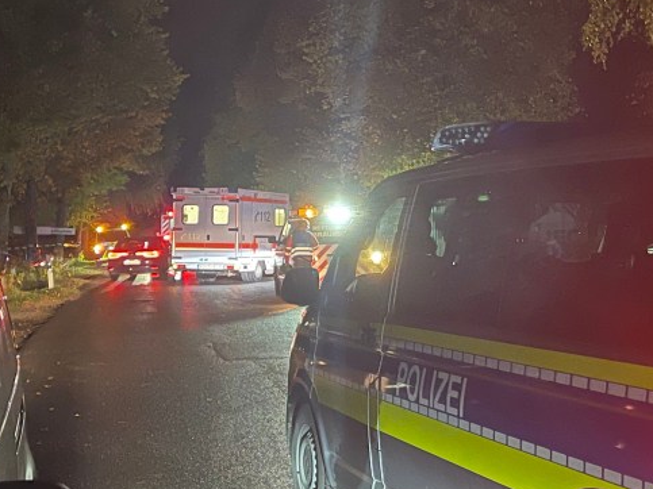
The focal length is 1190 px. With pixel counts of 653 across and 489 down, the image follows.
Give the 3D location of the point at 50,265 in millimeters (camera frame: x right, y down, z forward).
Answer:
(-7337, 554, 32556)

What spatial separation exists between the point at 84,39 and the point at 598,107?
13831 millimetres

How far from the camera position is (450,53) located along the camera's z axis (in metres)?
31.9

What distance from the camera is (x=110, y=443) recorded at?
31.8 ft

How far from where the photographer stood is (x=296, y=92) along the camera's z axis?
46.6 metres

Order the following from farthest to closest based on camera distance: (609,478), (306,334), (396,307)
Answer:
(306,334), (396,307), (609,478)

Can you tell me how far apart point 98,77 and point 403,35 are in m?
8.79

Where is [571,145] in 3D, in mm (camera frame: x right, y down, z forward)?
(881, -358, 4214)

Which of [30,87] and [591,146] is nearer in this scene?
[591,146]

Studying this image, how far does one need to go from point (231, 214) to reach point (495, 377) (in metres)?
31.0

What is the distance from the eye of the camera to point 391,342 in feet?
18.0

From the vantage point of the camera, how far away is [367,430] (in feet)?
18.9

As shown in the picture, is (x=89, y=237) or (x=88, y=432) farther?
(x=89, y=237)

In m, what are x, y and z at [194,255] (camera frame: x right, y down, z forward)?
(-3.84, 0.33, 35.27)

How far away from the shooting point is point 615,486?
3.52m

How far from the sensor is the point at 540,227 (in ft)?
14.7

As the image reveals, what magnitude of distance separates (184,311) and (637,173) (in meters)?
20.0

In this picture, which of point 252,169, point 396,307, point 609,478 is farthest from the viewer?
point 252,169

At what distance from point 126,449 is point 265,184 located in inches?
2143

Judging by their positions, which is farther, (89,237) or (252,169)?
(252,169)

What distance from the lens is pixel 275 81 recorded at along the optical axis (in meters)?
60.9

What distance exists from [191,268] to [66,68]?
7.19 metres

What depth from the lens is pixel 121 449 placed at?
9.44m
